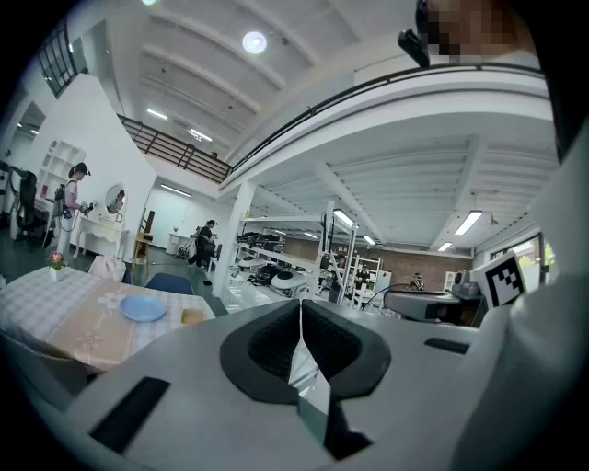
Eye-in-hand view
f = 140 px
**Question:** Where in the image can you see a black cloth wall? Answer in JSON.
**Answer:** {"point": null}

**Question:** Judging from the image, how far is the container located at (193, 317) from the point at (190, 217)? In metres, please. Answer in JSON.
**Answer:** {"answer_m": 5.14}

